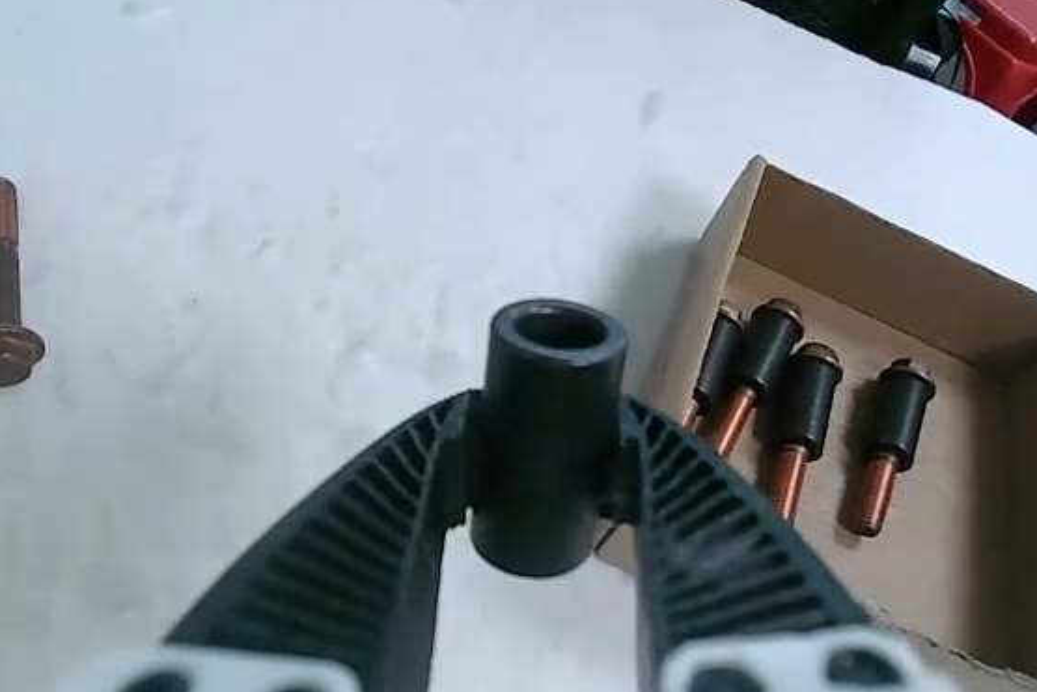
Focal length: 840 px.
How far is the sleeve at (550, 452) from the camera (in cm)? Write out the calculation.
Real size: about 4.3 cm
Edge pixels: (550, 299), (550, 577)
Size in the image = 577 - 299 = 278 px
Depth = focal length * real size / size in the image = 840 * 4.3 / 278 = 13.0 cm
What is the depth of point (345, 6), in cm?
37.3
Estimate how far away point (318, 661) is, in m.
0.080
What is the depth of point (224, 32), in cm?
34.5
